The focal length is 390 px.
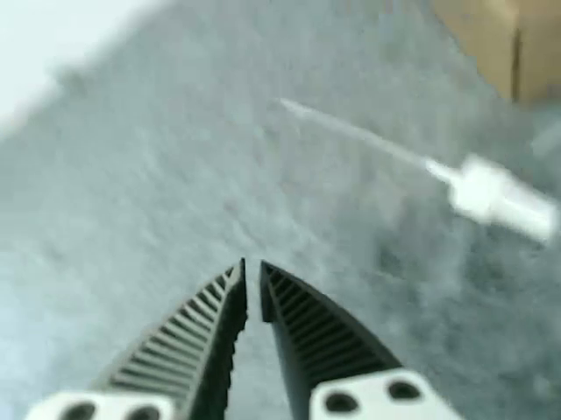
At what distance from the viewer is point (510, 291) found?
0.172 meters

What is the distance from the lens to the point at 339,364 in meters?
0.085

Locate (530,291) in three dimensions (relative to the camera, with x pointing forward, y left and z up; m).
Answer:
(0.168, -0.107, -0.033)

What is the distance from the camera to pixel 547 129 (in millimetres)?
192

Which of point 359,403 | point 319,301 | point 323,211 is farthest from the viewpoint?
point 323,211

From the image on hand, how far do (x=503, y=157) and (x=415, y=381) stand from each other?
0.520 feet

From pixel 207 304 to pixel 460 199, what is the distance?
13.2 cm

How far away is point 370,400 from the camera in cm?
7.1

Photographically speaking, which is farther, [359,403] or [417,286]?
[417,286]

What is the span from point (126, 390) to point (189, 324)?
0.022 m

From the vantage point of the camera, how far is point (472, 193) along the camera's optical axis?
0.180 meters

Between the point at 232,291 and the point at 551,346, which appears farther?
the point at 551,346

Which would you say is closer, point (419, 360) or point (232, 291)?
point (232, 291)

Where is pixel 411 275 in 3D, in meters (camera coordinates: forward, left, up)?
(0.193, -0.064, -0.030)

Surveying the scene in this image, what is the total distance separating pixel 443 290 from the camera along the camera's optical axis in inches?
7.24

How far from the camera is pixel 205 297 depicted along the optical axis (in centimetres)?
11.1

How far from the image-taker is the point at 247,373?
211mm

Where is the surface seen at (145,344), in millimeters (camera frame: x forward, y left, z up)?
(91, 31, -30)

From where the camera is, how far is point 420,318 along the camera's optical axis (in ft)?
0.603

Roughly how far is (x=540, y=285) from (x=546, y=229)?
0.94 inches

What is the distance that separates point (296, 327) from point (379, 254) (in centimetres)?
11.6

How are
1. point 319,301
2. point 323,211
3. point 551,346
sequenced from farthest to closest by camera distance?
point 323,211 → point 551,346 → point 319,301
